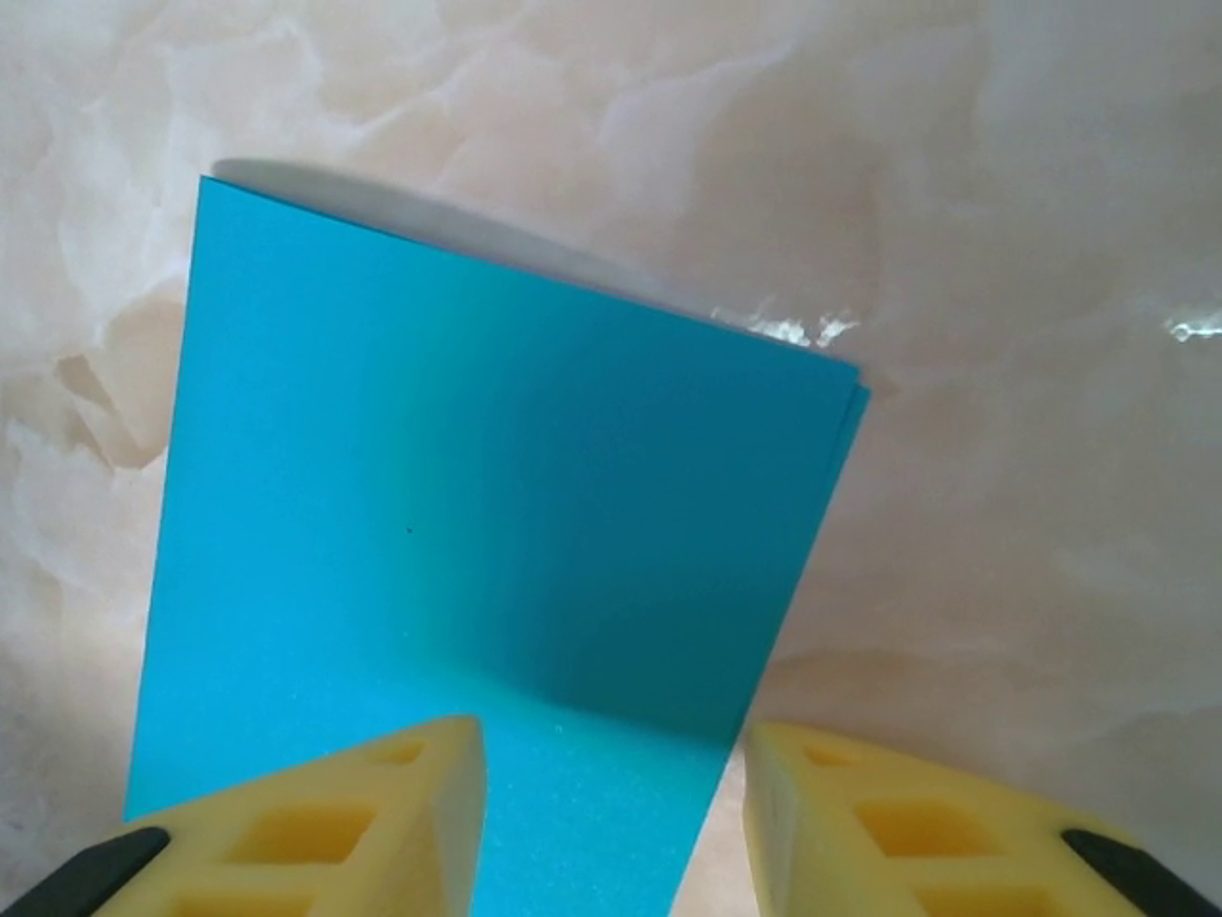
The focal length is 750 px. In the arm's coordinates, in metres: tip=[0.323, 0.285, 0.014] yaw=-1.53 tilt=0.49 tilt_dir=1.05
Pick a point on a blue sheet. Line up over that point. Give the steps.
Blue sheet: at (524, 501)
Going straight down, the gripper lands at: (632, 730)
Error right in the picture ~ -0.014 m
Error up in the picture ~ 0.030 m
Picture right, in the arm's axes = (cos(yaw), sin(yaw)) = (cos(-1.53), sin(-1.53)) = (0.041, -0.999)
Picture up, in the arm's axes = (-sin(yaw), cos(yaw)) = (0.999, 0.041)
Move = error right * picture right + error up * picture up = -0.014 * (0.041, -0.999) + 0.030 * (0.999, 0.041) = (0.029, 0.015) m
Goal = tip + move = (0.323, 0.285) + (0.029, 0.015) = (0.352, 0.300) m
Distance to move = sqrt(0.029**2 + 0.015**2) = 0.033 m
Already lined up (within 0.02 m)? 0.033 >= 0.02, so no
